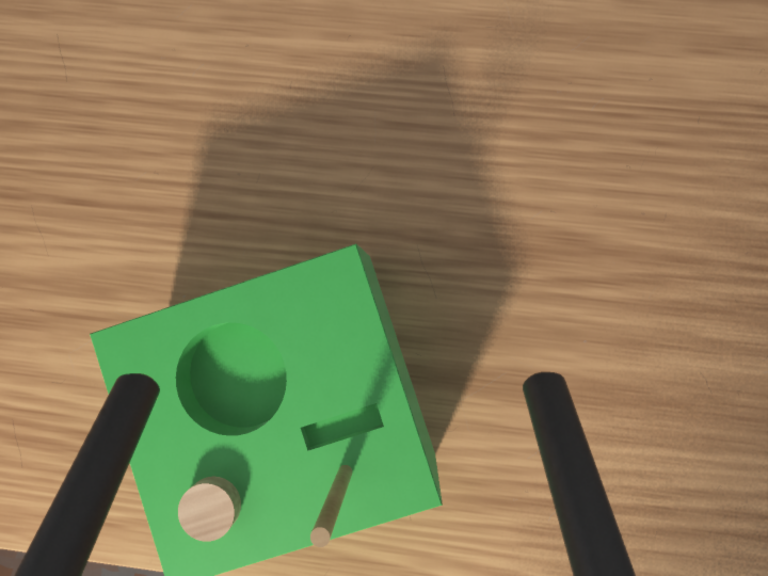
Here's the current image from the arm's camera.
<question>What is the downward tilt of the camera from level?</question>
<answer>87 deg</answer>
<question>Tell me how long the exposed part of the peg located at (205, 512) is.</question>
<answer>0.3 inches</answer>
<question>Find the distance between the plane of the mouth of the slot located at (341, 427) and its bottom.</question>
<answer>0.2 inches</answer>
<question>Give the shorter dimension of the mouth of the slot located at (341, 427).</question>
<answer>0.4 inches</answer>
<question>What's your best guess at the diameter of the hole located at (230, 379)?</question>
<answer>2.0 inches</answer>
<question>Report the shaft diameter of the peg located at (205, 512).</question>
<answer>0.9 inches</answer>
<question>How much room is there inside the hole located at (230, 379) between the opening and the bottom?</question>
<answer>0.6 inches</answer>
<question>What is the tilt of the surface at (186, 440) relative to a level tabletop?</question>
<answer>0 deg</answer>
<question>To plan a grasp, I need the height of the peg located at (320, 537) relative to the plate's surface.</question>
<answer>2.4 inches</answer>
